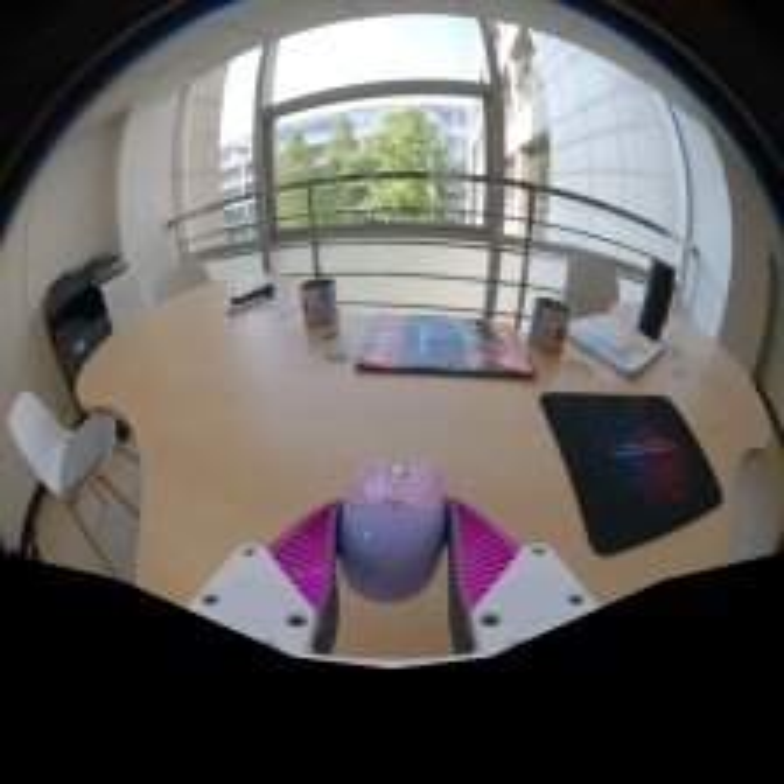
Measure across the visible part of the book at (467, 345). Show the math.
Physical size ~ 27.6 cm
Edge pixels: (366, 340), (523, 348)
Size in pixels = sqrt((523 - 366)**2 + (348 - 340)**2) = 157 px
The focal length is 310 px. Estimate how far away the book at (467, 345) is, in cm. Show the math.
Distance from the camera = focal length * physical size / size in pixels = 310 * 27.6 / 157 = 54.5 cm
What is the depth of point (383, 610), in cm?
19.1
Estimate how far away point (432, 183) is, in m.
1.49
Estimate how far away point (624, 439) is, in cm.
31.8
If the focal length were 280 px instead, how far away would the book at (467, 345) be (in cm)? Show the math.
Distance from the camera = focal length * physical size / size in pixels = 280 * 27.6 / 157 = 49.2 cm
